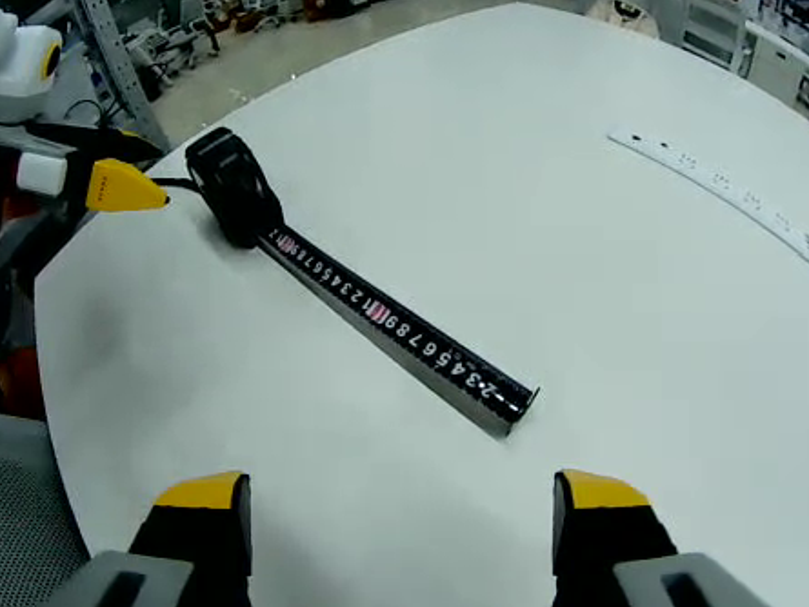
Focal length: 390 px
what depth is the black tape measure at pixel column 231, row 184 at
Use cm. 25.6 cm.
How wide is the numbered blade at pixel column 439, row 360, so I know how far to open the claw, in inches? 1.1 in.
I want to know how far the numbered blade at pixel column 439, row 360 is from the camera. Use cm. 20.4 cm.
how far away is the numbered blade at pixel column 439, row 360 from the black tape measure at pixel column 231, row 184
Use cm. 19.5 cm.
